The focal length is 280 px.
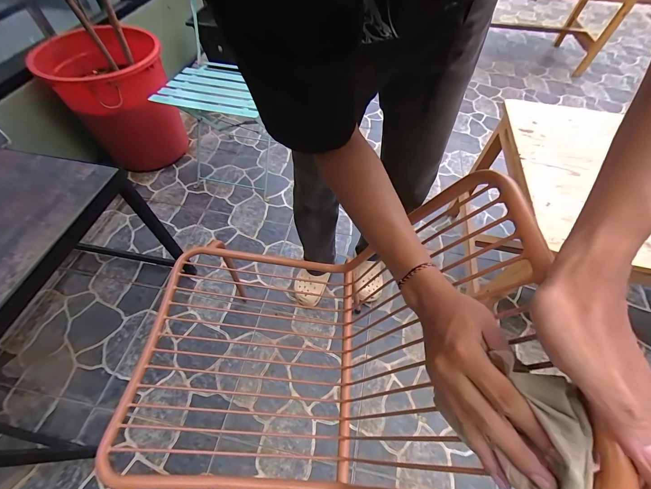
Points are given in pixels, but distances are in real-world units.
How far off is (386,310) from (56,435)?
107.9 centimetres

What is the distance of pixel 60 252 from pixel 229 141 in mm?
1170

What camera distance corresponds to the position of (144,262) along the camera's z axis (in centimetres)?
114.6

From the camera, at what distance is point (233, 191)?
1381 millimetres

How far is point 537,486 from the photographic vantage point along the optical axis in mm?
198

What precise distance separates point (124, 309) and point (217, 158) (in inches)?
34.29

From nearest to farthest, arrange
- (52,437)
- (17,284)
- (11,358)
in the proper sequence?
(17,284), (52,437), (11,358)

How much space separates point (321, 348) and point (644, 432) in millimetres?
905

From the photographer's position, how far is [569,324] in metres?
0.186

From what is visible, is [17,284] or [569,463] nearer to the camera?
[569,463]

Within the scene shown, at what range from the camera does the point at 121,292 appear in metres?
1.082

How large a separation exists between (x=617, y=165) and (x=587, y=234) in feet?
0.230

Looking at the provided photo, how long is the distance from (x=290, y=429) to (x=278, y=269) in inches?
21.66

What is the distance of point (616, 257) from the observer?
19.7 cm

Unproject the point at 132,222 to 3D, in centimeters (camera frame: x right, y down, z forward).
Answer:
(-86.7, -9.9, 125.6)

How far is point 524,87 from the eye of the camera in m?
2.056

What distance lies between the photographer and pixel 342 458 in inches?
18.80

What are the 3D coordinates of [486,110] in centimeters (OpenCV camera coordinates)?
(107.8, -89.7, 188.2)

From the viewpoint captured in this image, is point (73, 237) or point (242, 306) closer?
point (73, 237)

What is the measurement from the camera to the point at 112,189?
27.34 inches

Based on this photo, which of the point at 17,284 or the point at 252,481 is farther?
the point at 17,284

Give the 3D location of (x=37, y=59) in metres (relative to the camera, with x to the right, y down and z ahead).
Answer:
(-1.098, -0.703, 1.066)

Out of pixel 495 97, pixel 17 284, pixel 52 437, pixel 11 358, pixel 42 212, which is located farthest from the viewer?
pixel 495 97
